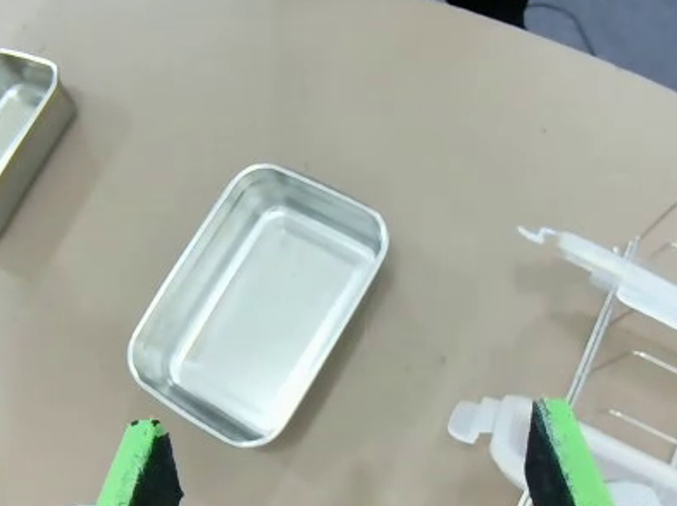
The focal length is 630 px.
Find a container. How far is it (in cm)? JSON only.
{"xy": [233, 339], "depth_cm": 46.9}
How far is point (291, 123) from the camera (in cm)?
52.1
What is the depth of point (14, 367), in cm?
48.9
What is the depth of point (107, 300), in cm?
49.5
